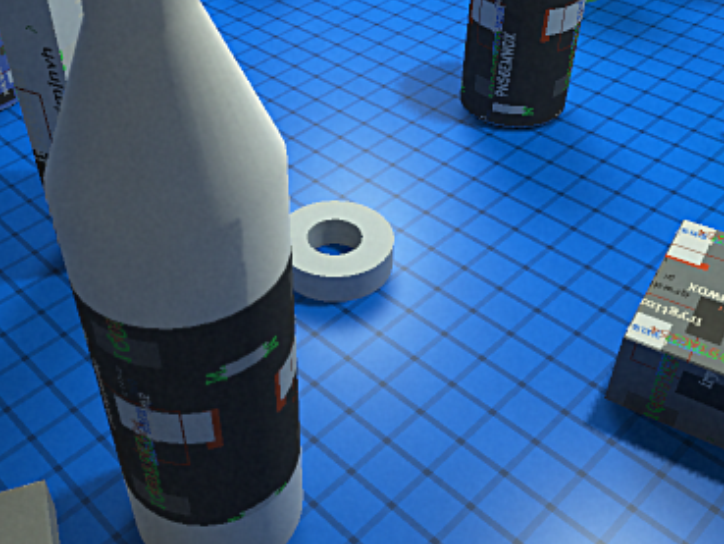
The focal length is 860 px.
Query: How big is the depth gap between the spot at (226, 421) and the spot at (189, 46)? Roughly is fine. Tell me briefly.
Result: About 71 mm further away.
Query: What's the distance from my viewpoint to the spot at (640, 378)? Roughly is fine. Tell me briefly.
Result: Around 416 mm.
Query: Judge whether the spot at (469, 417) lies more than 200 mm away from the camera. Reply YES or NO.
Result: YES
Query: Which of the spot at (307, 334) and the spot at (116, 368) is at the front, depth-wise? Tell me briefly.
Result: The spot at (116, 368), by the look of it.
Query: Tell me if the spot at (660, 525) is nearer to the camera than 500 mm. Reply YES or NO.
Result: YES
Query: So how far is the spot at (660, 525) from the spot at (307, 334)? Roughly is fine. Tell me briefly.
Result: 188 mm or so.
